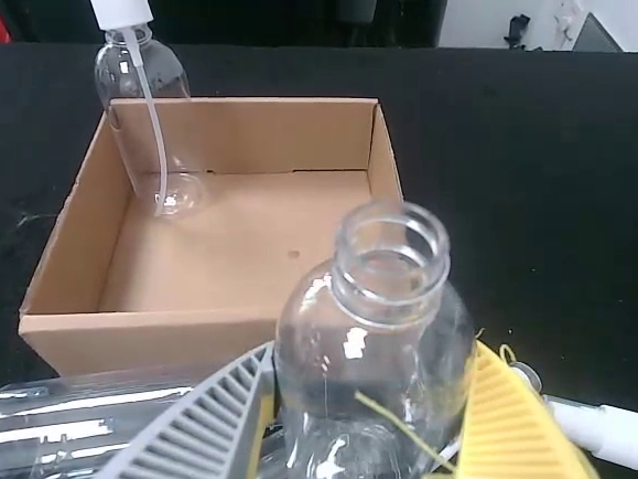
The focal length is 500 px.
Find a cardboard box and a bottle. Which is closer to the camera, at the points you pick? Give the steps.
Cardboard box: pixel (132, 289), depth ≈ 27.0 cm
Bottle: pixel (134, 66), depth ≈ 22.7 cm
Compare the depths: 22.7 < 27.0
Closer: bottle
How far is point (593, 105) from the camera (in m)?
0.397
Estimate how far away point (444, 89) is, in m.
0.406
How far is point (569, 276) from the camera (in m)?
0.289
